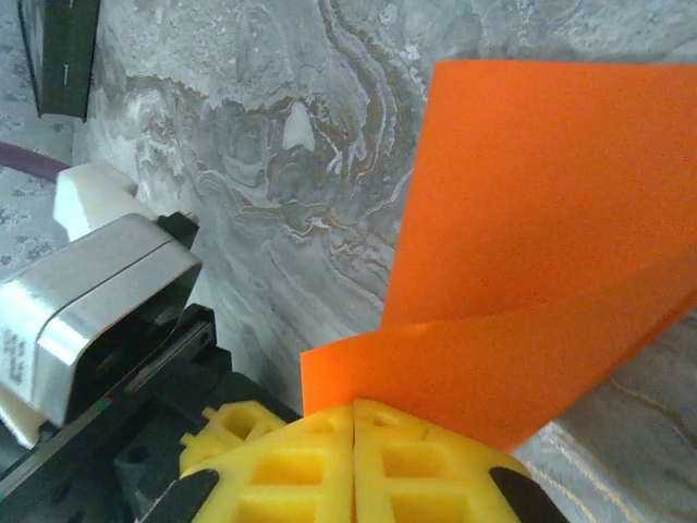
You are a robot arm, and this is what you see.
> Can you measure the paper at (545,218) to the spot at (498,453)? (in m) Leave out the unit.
0.049
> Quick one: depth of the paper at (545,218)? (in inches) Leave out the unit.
3.5
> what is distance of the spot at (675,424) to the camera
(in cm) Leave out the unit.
7.7
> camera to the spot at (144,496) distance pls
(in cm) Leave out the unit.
11.7
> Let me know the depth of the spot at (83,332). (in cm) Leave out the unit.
8.7
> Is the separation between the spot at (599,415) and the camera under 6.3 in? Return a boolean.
True
